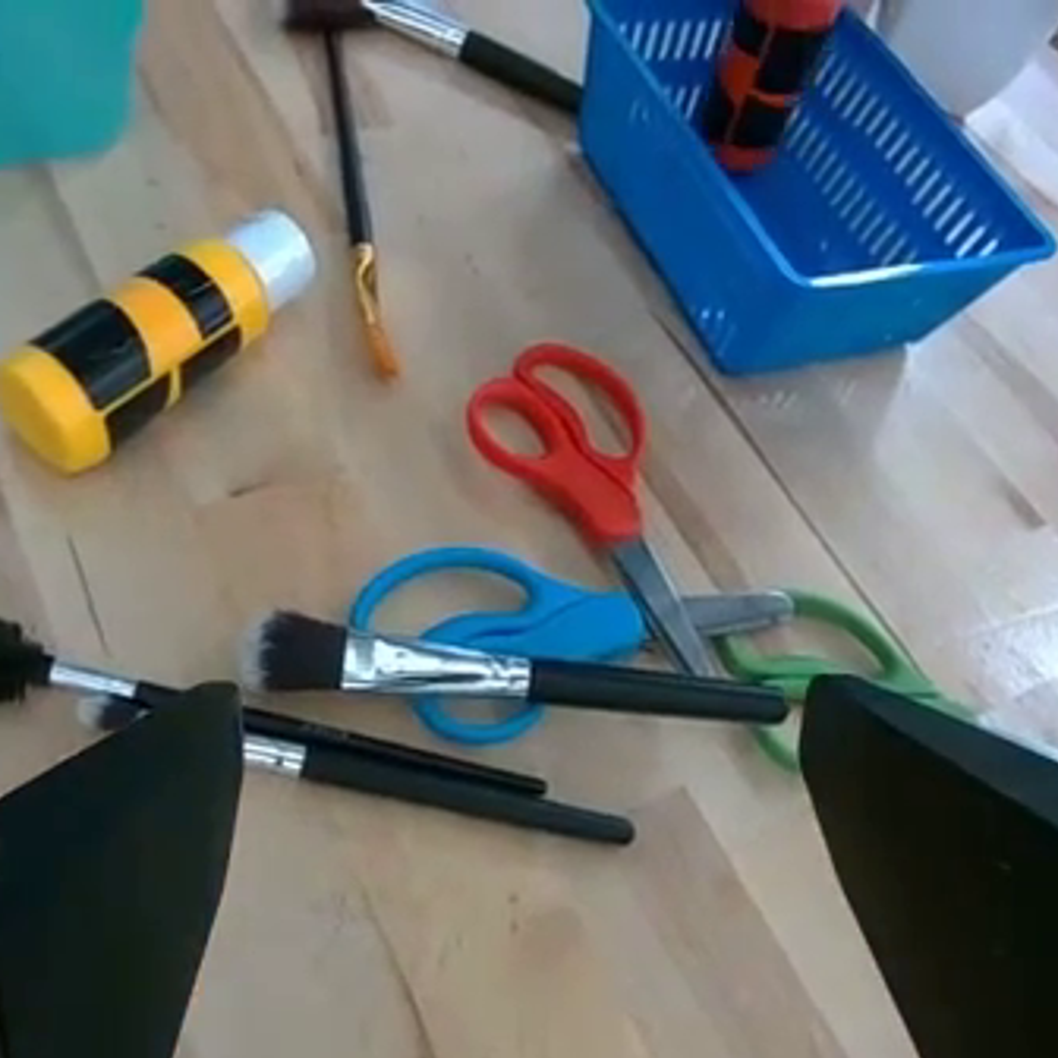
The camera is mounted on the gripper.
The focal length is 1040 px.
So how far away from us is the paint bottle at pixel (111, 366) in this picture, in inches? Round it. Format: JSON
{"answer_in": 10}

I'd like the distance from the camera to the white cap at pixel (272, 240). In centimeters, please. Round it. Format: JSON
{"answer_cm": 30}

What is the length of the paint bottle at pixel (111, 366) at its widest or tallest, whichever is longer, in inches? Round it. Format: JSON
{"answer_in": 4}

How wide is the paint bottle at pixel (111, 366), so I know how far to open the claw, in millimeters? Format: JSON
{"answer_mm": 32}

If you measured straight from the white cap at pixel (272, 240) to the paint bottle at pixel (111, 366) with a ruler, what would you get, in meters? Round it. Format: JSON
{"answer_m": 0.07}

